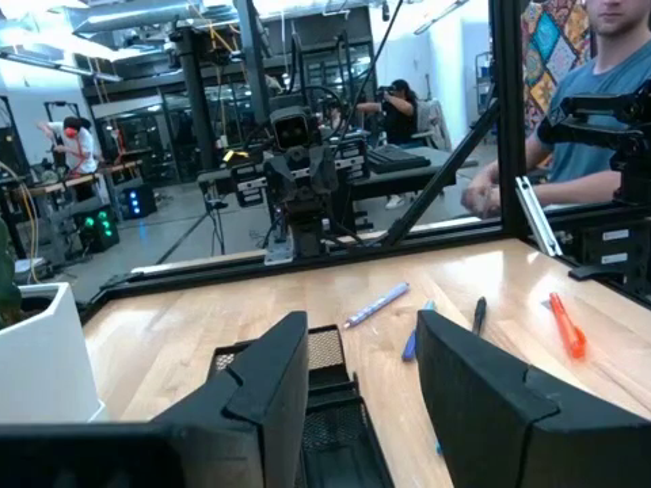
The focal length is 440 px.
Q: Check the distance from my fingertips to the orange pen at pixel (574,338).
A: About 40 cm.
